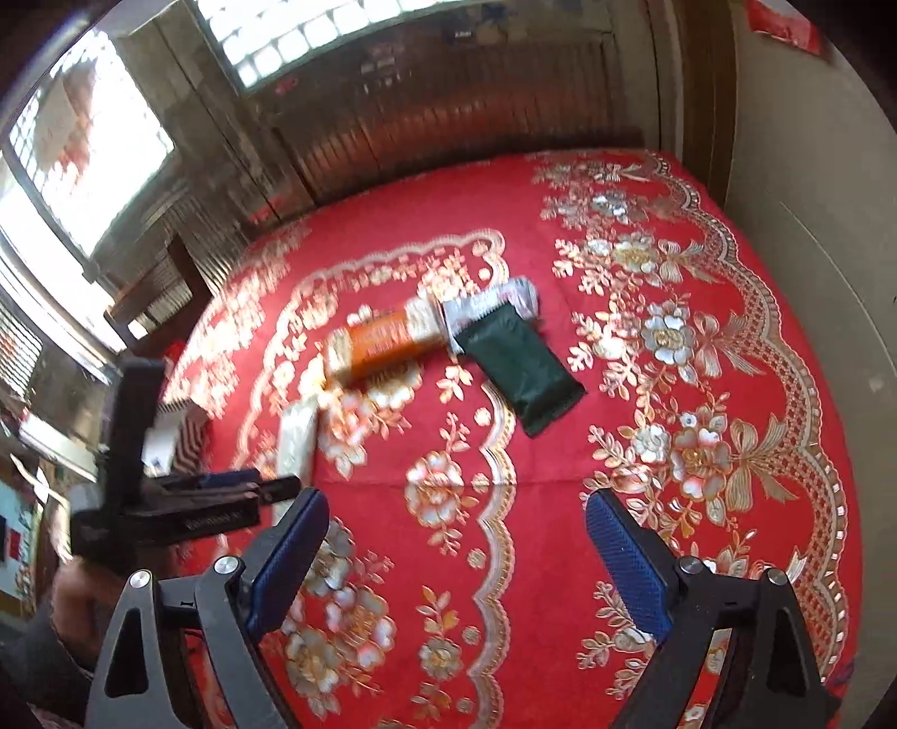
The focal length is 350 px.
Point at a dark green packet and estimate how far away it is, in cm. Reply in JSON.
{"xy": [537, 386], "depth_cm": 23.8}
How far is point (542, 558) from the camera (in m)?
0.19
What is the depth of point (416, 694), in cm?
16.4
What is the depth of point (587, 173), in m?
0.38
